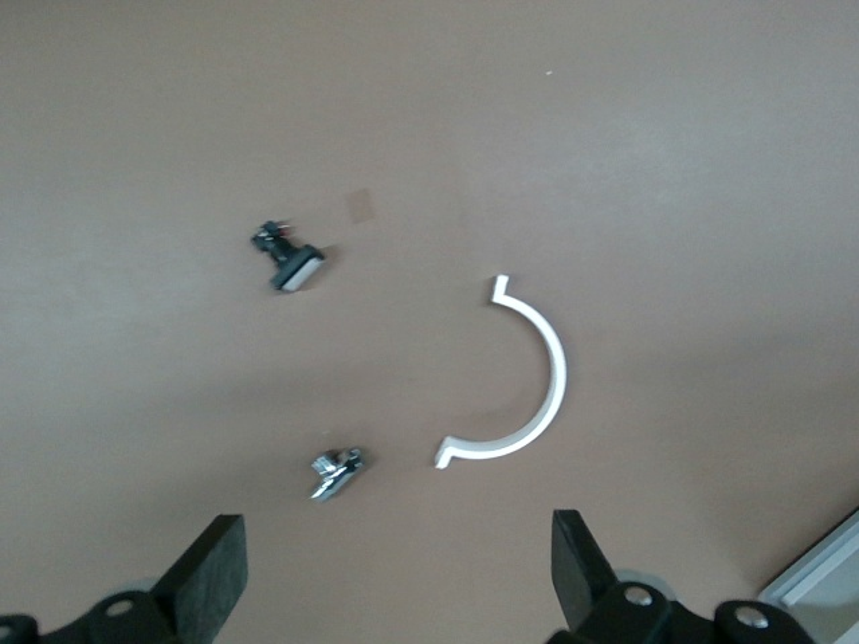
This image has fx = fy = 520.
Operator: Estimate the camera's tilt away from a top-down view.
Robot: 5°.
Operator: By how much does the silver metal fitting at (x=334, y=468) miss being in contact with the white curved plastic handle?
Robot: 7 centimeters.
